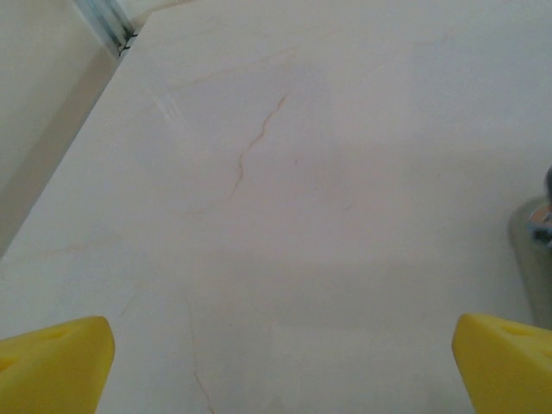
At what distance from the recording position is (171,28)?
15.74 inches

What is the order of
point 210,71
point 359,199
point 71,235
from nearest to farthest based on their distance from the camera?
point 359,199
point 71,235
point 210,71

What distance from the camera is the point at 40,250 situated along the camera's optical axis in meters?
0.239

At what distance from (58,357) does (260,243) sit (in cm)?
12.4

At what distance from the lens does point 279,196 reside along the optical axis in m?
0.207

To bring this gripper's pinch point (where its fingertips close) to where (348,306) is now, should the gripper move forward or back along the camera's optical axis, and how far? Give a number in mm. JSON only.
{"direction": "forward", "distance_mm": 64}

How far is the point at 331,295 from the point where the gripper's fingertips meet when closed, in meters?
0.074

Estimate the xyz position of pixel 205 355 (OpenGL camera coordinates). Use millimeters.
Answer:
(-34, -72, -163)

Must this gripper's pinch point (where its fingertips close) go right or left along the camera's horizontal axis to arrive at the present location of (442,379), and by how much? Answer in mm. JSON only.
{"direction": "right", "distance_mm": 63}

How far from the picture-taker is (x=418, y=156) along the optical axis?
0.195 metres

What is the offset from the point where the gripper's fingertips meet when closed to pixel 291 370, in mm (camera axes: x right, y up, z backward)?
(5, -37, -55)

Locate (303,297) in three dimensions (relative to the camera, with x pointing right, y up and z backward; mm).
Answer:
(13, -45, -166)

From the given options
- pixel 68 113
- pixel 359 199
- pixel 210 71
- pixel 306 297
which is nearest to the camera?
pixel 306 297

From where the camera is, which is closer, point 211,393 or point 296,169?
point 211,393

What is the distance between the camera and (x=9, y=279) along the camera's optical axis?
0.758 ft

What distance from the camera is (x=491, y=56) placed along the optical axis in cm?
22.6

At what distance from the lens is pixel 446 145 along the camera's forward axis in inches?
7.65

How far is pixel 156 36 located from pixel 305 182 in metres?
0.311

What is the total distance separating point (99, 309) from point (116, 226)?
0.059m

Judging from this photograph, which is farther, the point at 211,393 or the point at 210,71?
the point at 210,71

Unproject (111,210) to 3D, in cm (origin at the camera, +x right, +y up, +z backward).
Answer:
(-11.9, -0.3, -24.3)

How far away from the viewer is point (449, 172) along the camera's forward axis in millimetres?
184

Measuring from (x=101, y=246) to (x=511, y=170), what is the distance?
248 millimetres

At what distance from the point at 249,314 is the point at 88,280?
11.3cm

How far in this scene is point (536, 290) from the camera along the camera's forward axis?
0.459ft

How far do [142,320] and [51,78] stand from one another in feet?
1.148

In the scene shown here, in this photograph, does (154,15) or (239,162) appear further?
(154,15)
